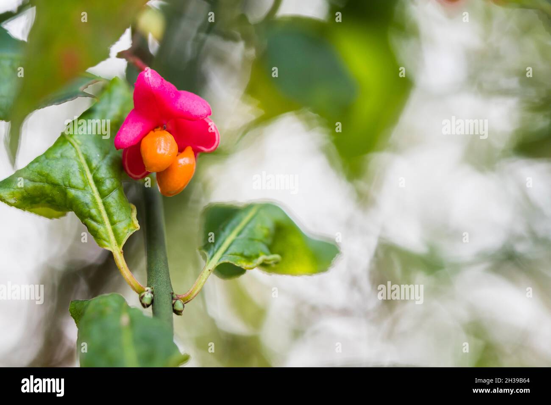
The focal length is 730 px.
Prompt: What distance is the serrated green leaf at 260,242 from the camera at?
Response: 11.4 cm

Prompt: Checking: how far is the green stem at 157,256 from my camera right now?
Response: 10.2 cm

